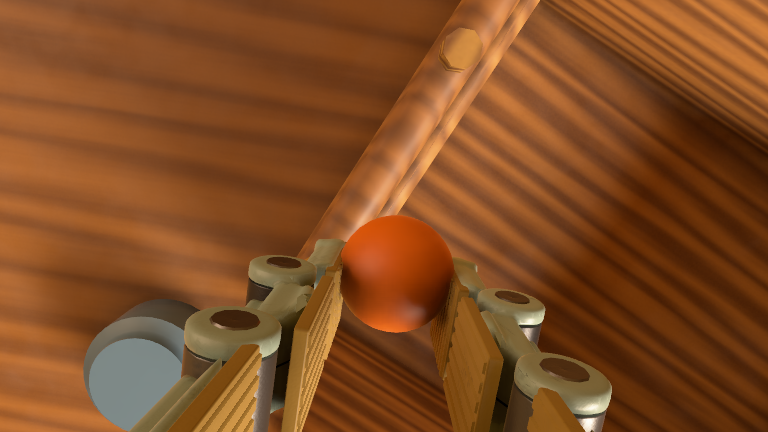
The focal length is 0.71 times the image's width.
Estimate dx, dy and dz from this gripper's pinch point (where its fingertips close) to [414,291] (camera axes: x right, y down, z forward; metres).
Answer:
(0.008, -0.008, -0.017)

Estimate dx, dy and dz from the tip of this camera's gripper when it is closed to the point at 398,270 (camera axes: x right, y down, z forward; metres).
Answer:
(0.002, -0.015, -0.018)

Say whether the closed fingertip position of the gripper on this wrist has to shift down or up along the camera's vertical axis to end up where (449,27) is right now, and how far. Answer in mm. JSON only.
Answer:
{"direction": "up", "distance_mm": 116}

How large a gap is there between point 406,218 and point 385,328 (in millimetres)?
39

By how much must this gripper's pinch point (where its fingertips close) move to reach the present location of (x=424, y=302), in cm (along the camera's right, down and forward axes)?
(1.1, -0.4, -1.5)

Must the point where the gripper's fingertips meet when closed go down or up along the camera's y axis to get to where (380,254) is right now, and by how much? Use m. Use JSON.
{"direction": "up", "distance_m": 0.020}

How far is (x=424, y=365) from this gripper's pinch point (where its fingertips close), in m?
0.320

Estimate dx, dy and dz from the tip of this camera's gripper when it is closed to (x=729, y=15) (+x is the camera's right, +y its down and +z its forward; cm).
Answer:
(17.6, -13.6, 8.7)

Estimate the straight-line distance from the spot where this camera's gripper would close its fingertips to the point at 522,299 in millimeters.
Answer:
49

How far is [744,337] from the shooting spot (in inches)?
19.21

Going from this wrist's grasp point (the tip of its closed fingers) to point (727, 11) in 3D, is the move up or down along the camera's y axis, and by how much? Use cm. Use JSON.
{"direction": "up", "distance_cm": 13.7}

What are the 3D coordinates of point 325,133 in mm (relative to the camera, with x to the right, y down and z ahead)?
(-51, -71, 478)

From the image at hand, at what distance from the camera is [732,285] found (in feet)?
1.573

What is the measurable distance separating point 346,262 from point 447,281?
3.5cm

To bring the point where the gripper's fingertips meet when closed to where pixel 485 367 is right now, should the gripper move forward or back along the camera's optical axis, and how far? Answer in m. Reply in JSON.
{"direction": "back", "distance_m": 0.068}

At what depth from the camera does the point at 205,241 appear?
498mm

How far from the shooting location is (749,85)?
346 mm

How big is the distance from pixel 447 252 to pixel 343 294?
3.9 centimetres

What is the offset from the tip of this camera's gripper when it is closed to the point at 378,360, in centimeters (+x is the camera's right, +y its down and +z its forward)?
(-0.7, 9.1, 27.9)

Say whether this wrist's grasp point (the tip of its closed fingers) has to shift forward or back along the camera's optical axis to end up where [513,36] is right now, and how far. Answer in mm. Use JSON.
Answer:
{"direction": "forward", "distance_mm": 57}
